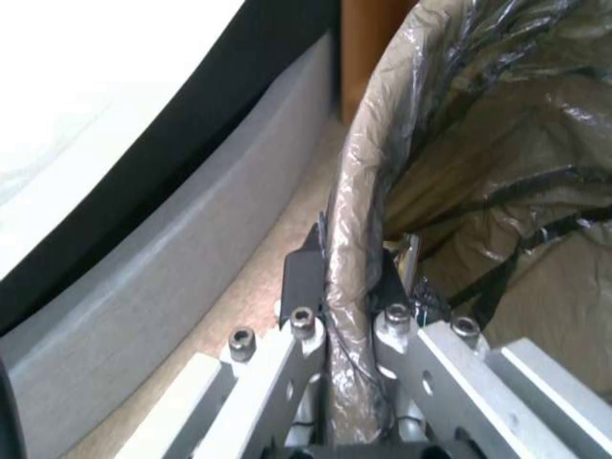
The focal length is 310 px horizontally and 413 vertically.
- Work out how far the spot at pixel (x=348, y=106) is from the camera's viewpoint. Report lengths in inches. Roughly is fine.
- 29 inches.
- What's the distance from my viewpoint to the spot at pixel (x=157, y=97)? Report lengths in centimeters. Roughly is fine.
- 33 centimeters.
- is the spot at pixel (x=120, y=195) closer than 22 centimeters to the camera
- No.
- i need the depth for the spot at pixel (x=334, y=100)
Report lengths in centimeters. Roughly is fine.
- 72 centimeters.
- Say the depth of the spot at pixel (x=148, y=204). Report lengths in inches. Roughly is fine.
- 16 inches.
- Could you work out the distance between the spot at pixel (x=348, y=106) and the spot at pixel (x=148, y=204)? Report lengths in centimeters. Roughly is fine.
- 48 centimeters.
